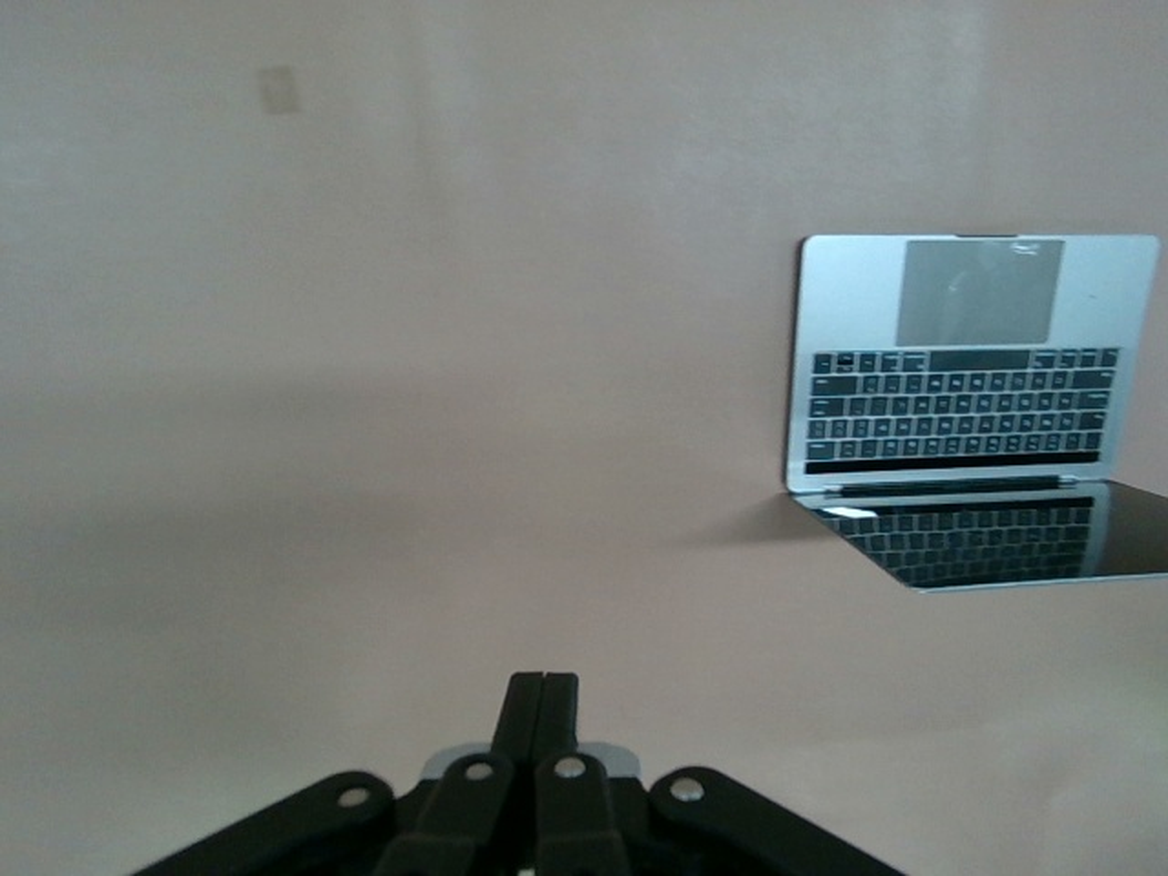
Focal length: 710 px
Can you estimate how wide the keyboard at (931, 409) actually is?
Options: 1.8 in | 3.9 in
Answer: 3.9 in
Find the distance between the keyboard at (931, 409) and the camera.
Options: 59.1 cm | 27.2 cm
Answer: 59.1 cm
